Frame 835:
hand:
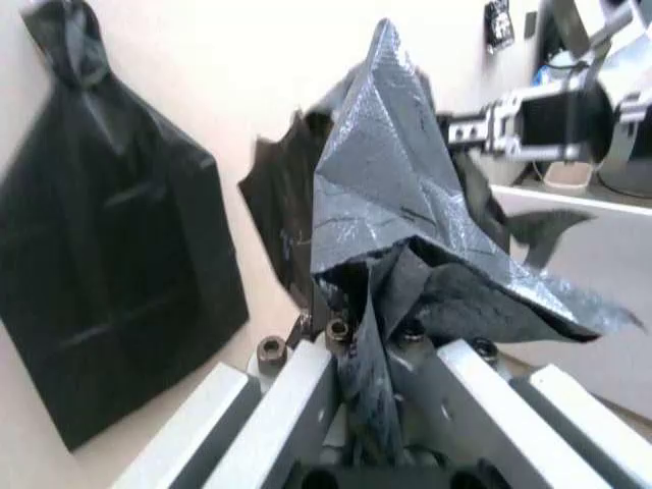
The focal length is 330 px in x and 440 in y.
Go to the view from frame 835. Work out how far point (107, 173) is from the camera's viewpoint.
about 42.0 centimeters

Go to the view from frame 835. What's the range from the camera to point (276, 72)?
about 62.0 centimeters

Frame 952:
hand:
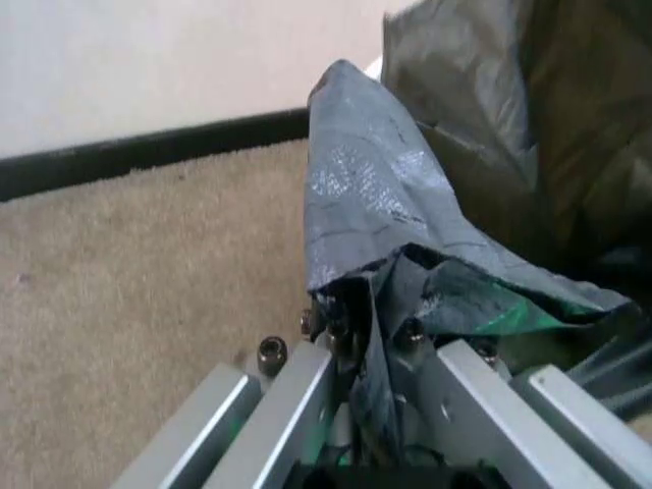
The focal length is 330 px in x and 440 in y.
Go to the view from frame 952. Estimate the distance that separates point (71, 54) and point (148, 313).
about 27.6 centimeters

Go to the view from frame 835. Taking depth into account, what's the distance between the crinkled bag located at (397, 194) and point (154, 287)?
about 46.7 centimeters

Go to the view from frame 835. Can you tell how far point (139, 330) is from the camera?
about 47.3 centimeters

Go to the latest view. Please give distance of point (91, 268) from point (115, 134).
about 16.4 centimeters

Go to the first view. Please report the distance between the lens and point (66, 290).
about 40.7 centimeters

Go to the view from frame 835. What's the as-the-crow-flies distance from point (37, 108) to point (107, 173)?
about 8.6 centimeters

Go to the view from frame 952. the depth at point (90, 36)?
about 42.6 centimeters

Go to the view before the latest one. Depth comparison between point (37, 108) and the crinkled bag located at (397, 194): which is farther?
point (37, 108)

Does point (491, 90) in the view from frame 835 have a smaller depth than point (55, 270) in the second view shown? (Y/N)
N

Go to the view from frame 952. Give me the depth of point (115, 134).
about 51.3 centimeters

